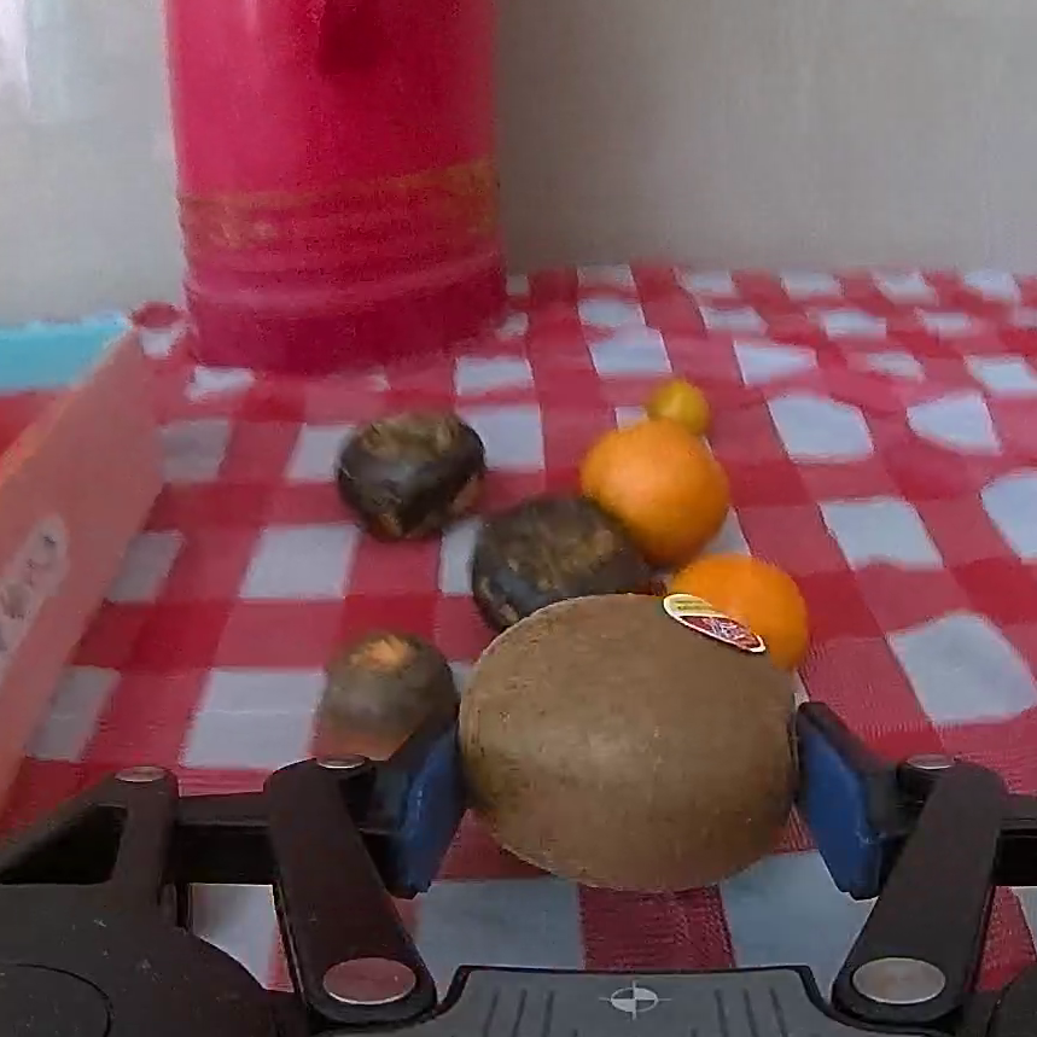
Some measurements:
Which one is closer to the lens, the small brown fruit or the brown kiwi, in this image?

the brown kiwi

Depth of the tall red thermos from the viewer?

0.264 m

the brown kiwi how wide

0.049 m

